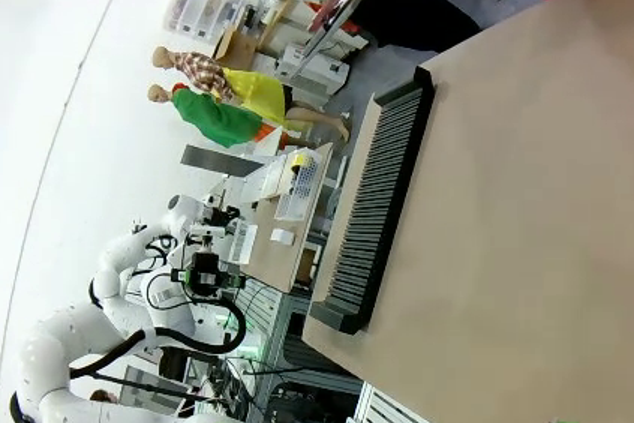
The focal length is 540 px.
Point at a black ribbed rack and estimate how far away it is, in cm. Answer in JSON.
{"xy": [346, 309], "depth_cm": 93.0}
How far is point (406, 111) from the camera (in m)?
0.934
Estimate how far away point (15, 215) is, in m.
4.303
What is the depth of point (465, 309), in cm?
67.0
